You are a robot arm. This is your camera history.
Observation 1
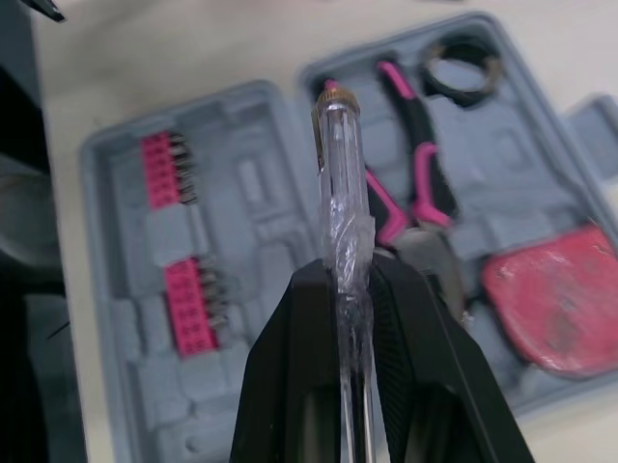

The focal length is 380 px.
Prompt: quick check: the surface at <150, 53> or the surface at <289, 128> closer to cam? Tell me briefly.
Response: the surface at <289, 128>

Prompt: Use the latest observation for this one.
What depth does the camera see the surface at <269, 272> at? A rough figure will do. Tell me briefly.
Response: Roughly 185 mm from the viewpoint.

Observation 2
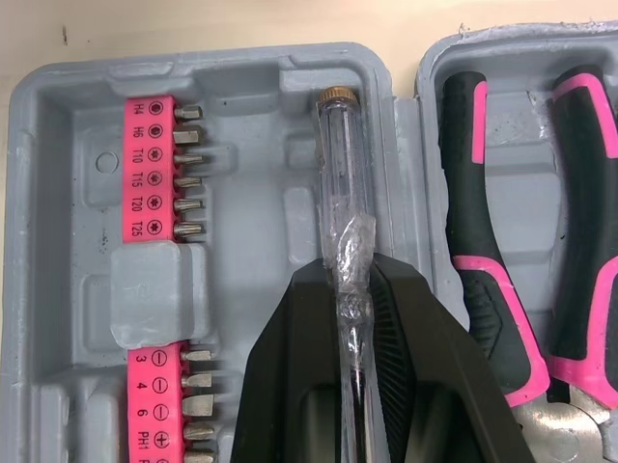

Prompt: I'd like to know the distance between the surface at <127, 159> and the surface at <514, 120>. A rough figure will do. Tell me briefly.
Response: Looks like 124 mm.

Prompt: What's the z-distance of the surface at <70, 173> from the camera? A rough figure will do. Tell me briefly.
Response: It's 127 mm away.

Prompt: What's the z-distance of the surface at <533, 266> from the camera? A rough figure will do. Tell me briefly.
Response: It's 117 mm away.

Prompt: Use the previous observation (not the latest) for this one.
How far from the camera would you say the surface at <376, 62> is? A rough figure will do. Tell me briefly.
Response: 216 mm.

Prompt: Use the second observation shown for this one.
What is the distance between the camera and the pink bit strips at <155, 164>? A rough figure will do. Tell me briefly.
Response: Maybe 117 mm.

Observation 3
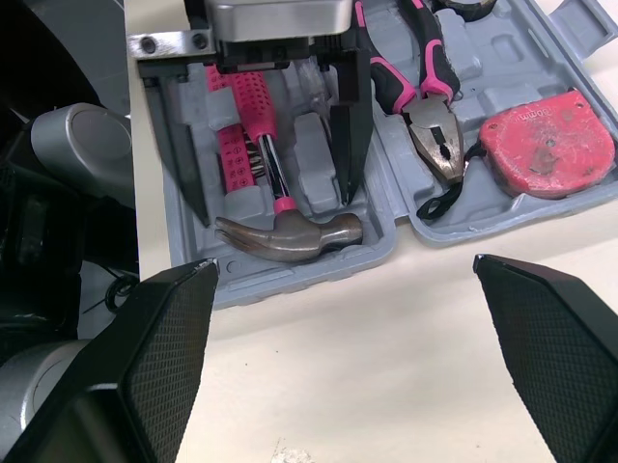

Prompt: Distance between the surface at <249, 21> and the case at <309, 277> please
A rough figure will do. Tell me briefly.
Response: Approximately 118 mm.

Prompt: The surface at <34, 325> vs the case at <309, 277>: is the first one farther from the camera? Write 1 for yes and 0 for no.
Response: 1

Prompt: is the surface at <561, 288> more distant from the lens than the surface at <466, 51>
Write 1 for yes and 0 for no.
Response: 0

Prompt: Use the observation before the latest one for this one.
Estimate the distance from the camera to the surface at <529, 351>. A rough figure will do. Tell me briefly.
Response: 104 mm from the camera.

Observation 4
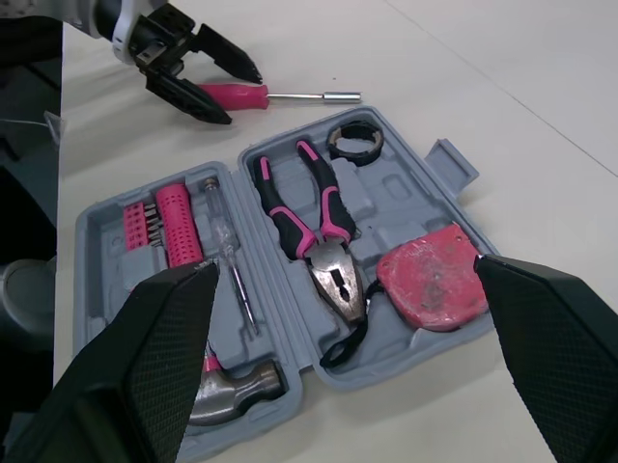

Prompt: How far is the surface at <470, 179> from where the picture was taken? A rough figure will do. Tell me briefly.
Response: Somewhere near 232 mm.

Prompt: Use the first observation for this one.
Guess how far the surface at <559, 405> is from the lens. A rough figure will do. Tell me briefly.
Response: Somewhere near 162 mm.

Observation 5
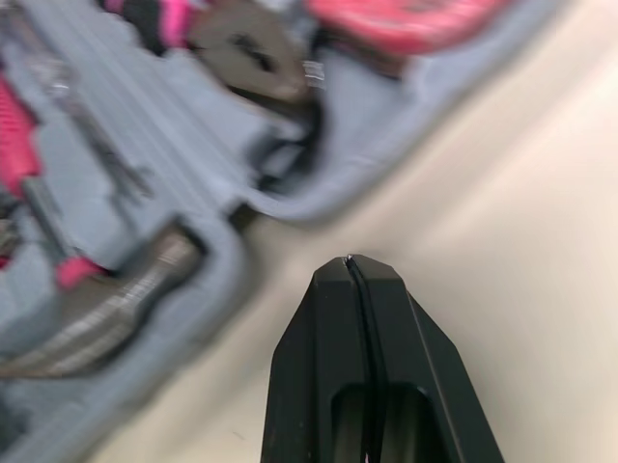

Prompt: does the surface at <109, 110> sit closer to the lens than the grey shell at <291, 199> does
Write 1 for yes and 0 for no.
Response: 0

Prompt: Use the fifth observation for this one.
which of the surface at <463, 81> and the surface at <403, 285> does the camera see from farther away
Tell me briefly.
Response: the surface at <463, 81>

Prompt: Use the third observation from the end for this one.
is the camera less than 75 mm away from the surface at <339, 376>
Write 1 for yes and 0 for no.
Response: 0

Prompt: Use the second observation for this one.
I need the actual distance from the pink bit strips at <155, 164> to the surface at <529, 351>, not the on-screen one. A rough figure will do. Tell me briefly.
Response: Around 122 mm.

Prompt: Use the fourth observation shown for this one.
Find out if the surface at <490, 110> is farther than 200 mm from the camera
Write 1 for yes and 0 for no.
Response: 1

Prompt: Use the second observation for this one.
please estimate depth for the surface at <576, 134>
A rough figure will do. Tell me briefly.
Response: Around 116 mm.

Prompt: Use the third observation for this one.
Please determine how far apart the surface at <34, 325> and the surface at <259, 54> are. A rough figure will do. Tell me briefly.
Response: Roughly 274 mm in a straight line.

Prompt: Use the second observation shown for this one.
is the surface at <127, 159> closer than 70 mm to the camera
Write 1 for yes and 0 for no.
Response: 0

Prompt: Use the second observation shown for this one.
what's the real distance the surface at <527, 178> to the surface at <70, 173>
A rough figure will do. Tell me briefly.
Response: approx 150 mm

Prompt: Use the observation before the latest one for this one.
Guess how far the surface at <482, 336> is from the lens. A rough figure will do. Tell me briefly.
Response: About 204 mm from the camera.

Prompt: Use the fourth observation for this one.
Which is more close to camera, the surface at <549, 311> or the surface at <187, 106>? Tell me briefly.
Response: The surface at <549, 311>.

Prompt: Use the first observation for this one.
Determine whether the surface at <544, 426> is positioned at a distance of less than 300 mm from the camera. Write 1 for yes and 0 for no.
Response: 1

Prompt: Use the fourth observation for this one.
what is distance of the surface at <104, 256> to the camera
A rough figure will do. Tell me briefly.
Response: 273 mm from the camera.

